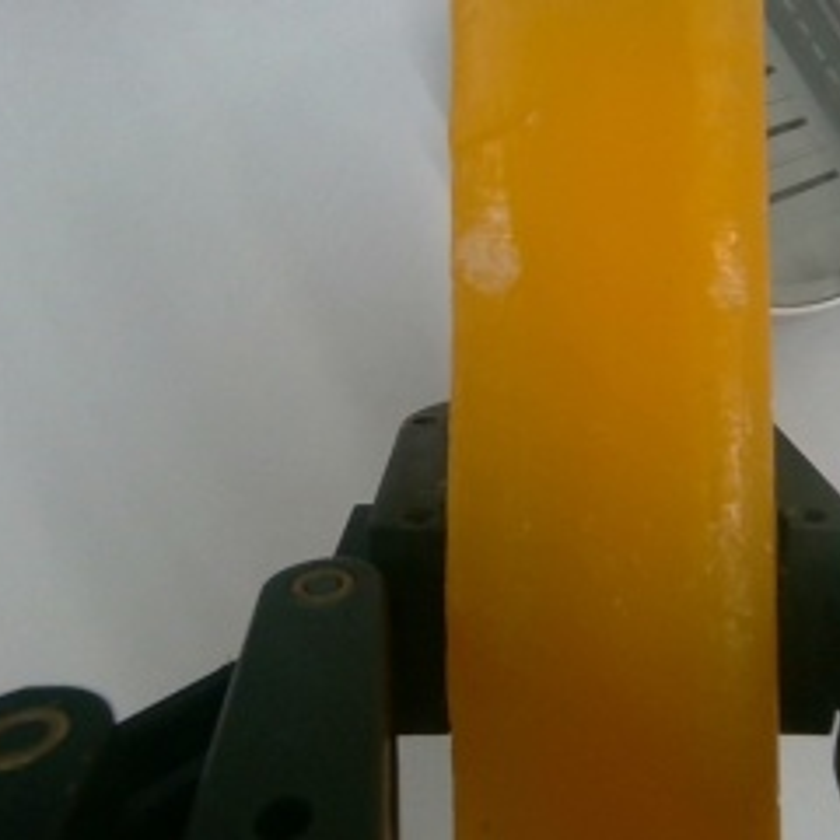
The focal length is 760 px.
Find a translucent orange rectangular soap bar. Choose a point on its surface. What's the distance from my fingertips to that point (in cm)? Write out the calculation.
Where the fingertips would meet: at (576, 463), depth ≈ 11.2 cm
Translucent orange rectangular soap bar: at (614, 516), depth ≈ 6.9 cm
Forward = object depth - fingertip depth = 6.9 - 11.2 = -4.3 cm
Right of the fingertips ≈ 0.0 cm
Down from the fingertips ≈ 0.2 cm
Distance = sqrt(forward^2 + right^2 + down^2) = sqrt((-4.3)^2 + 0.0^2 + 0.2^2) = 4.3 cm
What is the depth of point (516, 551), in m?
0.070
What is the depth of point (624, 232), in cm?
7.0
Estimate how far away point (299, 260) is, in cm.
21.8
